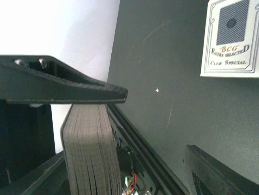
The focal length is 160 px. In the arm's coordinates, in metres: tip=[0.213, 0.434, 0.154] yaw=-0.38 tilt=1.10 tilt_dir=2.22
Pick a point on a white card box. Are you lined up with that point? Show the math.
White card box: pixel (231, 38)
Where the gripper would land if it went straight down: (250, 130)
Gap right in the image ≈ -0.007 m
Gap up in the image ≈ 0.096 m
Image right, in the arm's axes = (cos(yaw), sin(yaw)) = (cos(-0.38), sin(-0.38)) = (0.929, -0.371)
Image up, in the arm's axes = (-sin(yaw), cos(yaw)) = (0.371, 0.929)
Move = gap right · image right + gap up · image up = -0.007 · (0.929, -0.371) + 0.096 · (0.371, 0.929) = (0.029, 0.092) m
Target = tip + move = (0.213, 0.434) + (0.029, 0.092) = (0.242, 0.526) m
Distance to move = √(0.029² + 0.092²) = 0.096 m
Lined up (within 0.02 m)? 0.096 ≥ 0.02, so no
